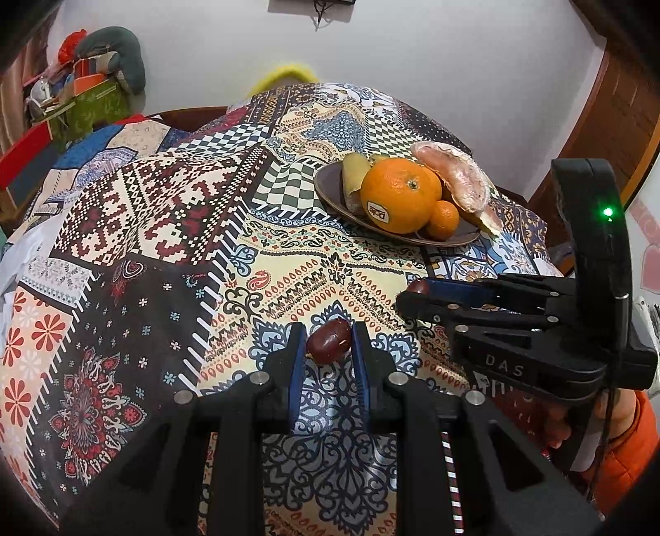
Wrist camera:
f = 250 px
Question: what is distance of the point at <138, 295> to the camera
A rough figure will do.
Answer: 12 centimetres.

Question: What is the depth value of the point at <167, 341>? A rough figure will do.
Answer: 11 centimetres.

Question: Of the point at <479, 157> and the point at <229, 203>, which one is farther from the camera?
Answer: The point at <479, 157>.

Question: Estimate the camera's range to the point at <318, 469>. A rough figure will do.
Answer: 9 centimetres.

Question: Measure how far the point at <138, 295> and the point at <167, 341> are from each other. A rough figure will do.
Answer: 4 centimetres.

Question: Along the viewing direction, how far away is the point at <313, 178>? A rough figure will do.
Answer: 28 centimetres.

